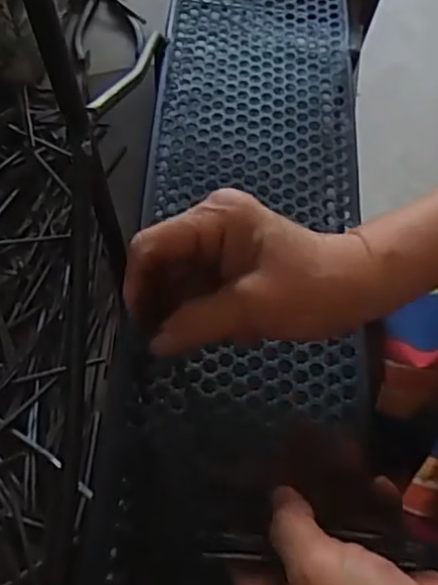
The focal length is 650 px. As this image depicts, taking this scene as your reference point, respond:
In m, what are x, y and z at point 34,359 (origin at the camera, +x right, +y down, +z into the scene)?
(-0.129, 0.045, 0.449)

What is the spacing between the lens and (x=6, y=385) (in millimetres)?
440

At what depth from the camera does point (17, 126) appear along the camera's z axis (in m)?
0.525

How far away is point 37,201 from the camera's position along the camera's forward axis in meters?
0.514

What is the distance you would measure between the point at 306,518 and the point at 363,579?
0.037 meters

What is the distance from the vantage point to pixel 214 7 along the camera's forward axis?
1.691 feet

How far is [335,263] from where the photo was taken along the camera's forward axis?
11.98 inches

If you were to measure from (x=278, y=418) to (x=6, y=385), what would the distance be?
0.628ft

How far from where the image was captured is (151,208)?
54.2cm

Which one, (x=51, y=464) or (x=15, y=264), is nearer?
(x=51, y=464)

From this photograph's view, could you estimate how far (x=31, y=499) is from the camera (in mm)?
411

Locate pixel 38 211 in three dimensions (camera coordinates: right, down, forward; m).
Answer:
(-0.147, -0.066, 0.511)

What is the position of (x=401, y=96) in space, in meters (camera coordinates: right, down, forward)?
(0.411, -0.449, 1.474)

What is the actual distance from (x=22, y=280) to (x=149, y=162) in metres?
0.146

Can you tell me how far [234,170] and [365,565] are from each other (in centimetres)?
34.5

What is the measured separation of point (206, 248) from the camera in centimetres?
30.1

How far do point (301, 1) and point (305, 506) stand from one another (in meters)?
0.408

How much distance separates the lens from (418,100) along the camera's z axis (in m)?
1.478

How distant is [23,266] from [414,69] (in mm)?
1264
